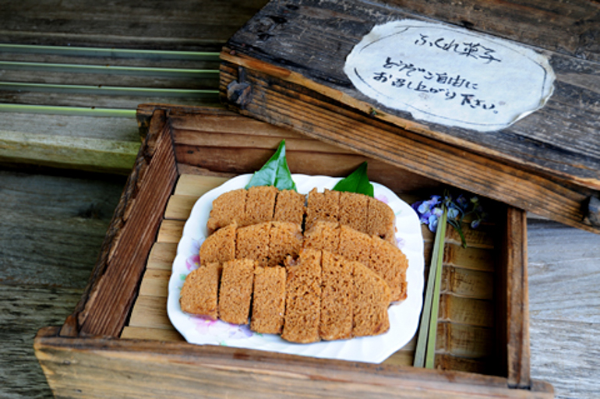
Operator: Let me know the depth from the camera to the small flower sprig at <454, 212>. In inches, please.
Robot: 29.8in
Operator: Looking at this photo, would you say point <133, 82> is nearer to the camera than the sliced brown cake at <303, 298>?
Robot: no
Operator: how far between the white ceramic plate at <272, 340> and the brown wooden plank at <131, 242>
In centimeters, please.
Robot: 15.6cm
